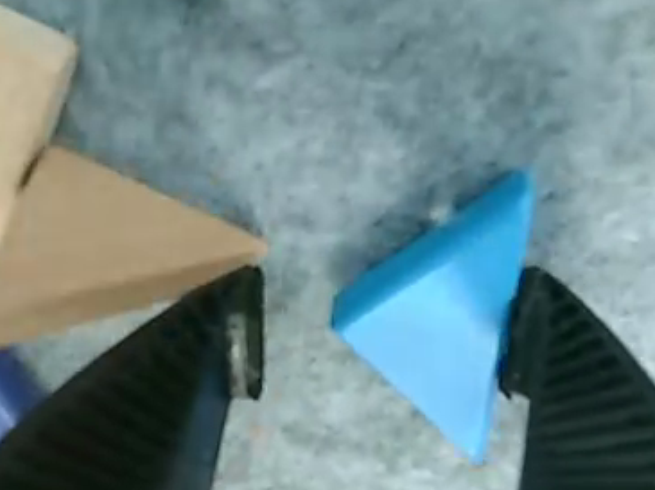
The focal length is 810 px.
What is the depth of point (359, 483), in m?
0.140
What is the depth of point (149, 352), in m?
0.101
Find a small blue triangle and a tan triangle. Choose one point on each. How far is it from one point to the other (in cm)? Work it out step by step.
Small blue triangle: pixel (440, 293), depth ≈ 10.9 cm
Tan triangle: pixel (88, 243), depth ≈ 10.8 cm
Difference in the image plane ≈ 4.8 cm
Depth difference = 10.9 - 10.8 = 0.1 cm
Distance = sqrt(difference in the image plane^2 + depth difference^2) = sqrt(4.8^2 + 0.1^2) = 4.8 cm
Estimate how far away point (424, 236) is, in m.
0.113
